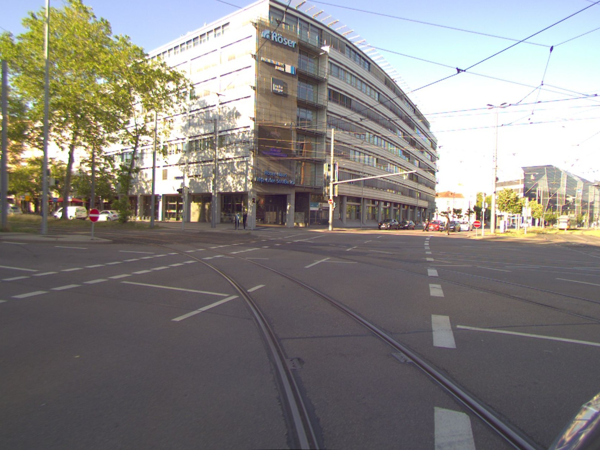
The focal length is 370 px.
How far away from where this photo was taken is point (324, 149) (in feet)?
152

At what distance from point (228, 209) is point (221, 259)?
39396mm

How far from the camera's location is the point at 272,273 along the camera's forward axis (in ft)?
30.1

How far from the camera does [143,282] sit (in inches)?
304

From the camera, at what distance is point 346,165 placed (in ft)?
163

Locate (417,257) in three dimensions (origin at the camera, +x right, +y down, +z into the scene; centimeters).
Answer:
(443, 116, 1408)

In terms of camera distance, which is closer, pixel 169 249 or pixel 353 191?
pixel 169 249

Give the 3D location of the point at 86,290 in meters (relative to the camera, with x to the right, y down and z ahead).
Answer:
(-3.97, 1.17, 6.87)

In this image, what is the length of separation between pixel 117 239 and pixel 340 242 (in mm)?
11430

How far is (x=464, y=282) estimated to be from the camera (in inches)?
347

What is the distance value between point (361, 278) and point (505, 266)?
609 cm

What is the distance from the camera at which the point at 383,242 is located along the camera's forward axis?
21615 millimetres

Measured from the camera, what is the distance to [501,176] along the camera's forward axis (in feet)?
140

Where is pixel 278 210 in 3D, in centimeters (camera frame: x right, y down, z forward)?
(-291, -190, 5013)

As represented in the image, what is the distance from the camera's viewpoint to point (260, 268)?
1004 centimetres

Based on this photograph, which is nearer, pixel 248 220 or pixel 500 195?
pixel 248 220

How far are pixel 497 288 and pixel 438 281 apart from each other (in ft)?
3.99

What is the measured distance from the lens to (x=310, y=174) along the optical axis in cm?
4803

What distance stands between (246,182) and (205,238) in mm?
21939

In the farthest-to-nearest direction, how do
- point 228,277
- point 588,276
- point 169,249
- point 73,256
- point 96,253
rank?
point 169,249
point 96,253
point 73,256
point 588,276
point 228,277

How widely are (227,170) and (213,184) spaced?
545 cm

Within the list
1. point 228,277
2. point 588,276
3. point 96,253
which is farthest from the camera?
point 96,253
